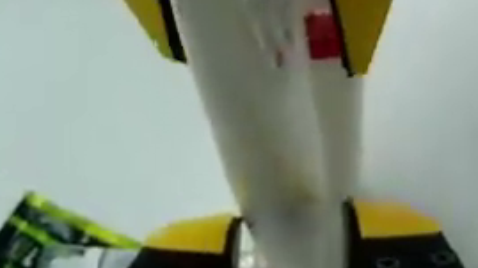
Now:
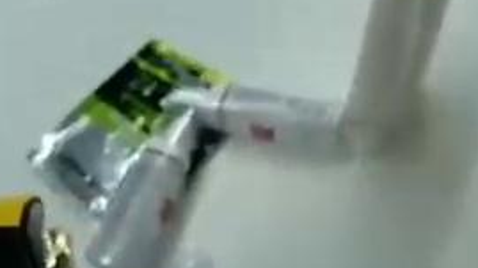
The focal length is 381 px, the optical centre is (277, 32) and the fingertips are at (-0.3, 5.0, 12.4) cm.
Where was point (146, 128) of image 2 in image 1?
out of view
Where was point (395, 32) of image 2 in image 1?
[261, 137]
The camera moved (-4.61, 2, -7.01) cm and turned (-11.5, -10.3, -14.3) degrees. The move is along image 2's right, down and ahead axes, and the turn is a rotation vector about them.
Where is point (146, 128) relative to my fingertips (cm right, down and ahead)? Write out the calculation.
Match in image 1: out of view, so can't triangulate
Depth by eye ≈ 26.3 cm
Right of the camera ≈ -9.7 cm
Down from the camera ≈ 7.1 cm
From the fingertips = (right, down, depth) - fingertips = (-9.7, 7.1, 26.3) - (-0.3, 5.0, 12.4) = (-9.4, 2.1, 13.9) cm
Between the fingers? no
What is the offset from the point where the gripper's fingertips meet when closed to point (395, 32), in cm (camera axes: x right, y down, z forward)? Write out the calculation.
Match in image 1: (261, 137)
Lens distortion: small
Corrected for the turn = (261, 137) rotated by (11.5, 10.3, 14.3) degrees = (313, 60)
Disparity in x = 313 - 395 = -82 px
Pixels from centre = 313 - 277 = 36 px
Depth = (focal length * move right - pixels from centre * move ahead) / disparity = (381 * (-4.61) - 36 * (-7.01)) / (-82) = (-1756.41 - (-252.36)) / (-82) = -1504.05 / (-82) = 18.3 cm
Right of the camera ≈ 5.9 cm
Down from the camera ≈ 0.0 cm
From the fingertips = (right, down, depth) - fingertips = (5.9, 0.0, 18.3) - (-0.3, 5.0, 12.4) = (6.2, -5.0, 5.9) cm
Between the fingers? no
